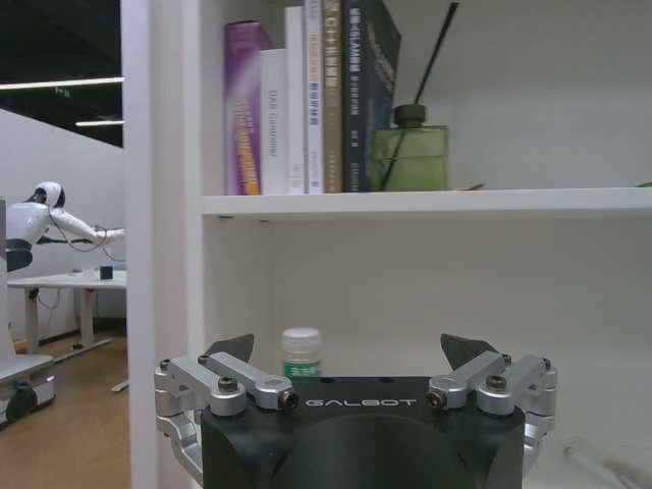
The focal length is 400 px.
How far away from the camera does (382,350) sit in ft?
2.016

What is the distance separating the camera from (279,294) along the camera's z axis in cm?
63.6

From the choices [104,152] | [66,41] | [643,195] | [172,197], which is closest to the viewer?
[643,195]

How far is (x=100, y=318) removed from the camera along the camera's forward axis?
13.147ft

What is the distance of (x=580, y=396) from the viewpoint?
574 millimetres

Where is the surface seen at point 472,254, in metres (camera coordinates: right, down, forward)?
(0.217, 0.007, 0.589)

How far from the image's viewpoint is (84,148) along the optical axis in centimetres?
423.8

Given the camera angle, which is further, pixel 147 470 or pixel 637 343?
pixel 147 470

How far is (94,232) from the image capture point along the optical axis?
2525mm

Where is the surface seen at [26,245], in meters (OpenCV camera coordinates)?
(-1.780, -0.026, 2.405)

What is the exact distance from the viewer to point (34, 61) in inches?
228.60

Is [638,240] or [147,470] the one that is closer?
[638,240]

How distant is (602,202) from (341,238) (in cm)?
34.8

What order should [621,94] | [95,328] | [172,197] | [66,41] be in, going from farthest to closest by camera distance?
[66,41] > [95,328] > [172,197] > [621,94]

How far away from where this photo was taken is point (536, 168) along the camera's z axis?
1.871 ft

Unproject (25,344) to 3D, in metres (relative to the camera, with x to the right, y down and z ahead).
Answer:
(-2.282, 0.731, 3.072)

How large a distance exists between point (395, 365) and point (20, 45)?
706.1cm

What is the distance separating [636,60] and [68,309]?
4.509 m

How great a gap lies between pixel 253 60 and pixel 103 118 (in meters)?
6.803

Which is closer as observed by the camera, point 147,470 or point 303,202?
point 303,202

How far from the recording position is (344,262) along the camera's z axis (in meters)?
0.618

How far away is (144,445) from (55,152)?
4.157 m

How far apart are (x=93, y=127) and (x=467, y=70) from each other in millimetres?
6909
